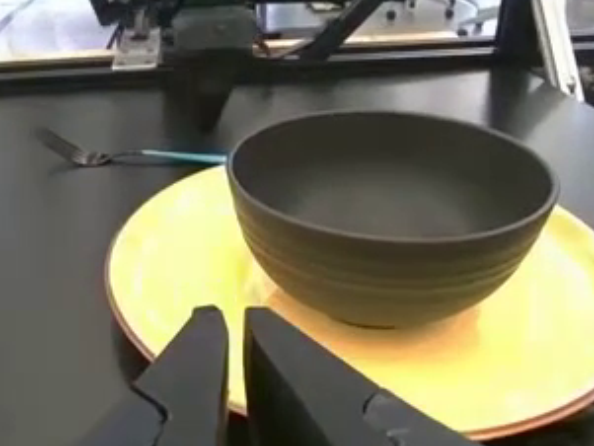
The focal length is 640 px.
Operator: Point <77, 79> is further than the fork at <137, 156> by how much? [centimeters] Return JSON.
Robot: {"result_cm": 14.8}
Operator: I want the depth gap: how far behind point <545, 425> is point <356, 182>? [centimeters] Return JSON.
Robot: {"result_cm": 10.9}
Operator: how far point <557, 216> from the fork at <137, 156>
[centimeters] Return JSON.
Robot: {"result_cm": 30.9}
